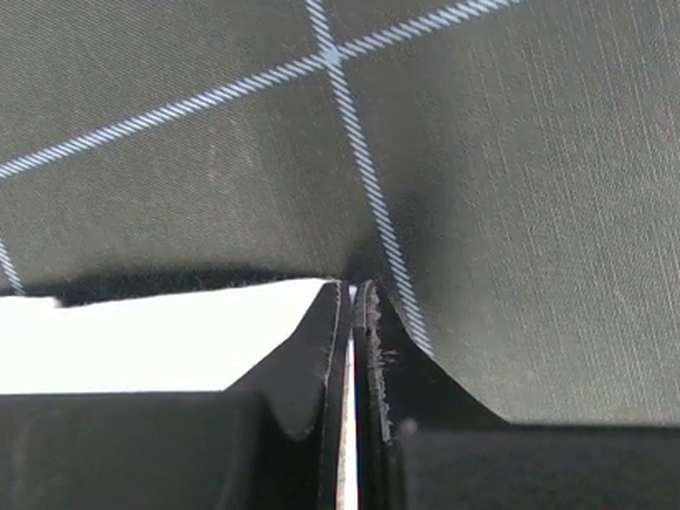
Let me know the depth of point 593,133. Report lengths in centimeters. 13.1 centimeters
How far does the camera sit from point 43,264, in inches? 6.9 inches
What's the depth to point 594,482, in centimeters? 3.2 centimeters
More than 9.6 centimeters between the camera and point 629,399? yes
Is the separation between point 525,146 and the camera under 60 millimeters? no
